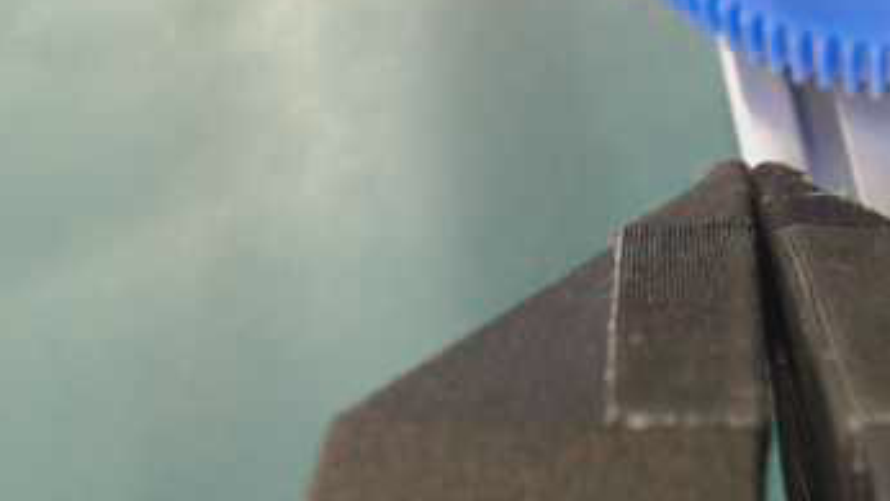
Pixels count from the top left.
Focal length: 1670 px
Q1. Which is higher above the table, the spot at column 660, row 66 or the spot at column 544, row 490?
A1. spot at column 544, row 490

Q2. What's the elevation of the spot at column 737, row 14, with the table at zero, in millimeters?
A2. 54

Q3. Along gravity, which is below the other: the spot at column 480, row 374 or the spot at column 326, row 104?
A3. spot at column 326, row 104

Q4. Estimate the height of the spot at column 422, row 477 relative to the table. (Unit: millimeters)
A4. 218

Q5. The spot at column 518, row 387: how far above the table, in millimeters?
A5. 211

